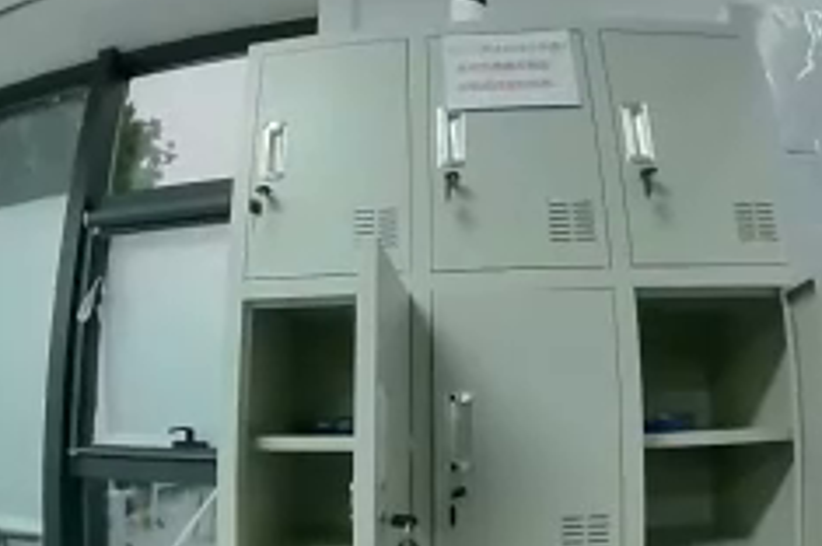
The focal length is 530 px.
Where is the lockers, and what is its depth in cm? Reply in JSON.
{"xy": [519, 383], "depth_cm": 72.0}
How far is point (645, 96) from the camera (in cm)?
76.2
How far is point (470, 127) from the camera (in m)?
0.792
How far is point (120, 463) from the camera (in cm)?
154.2
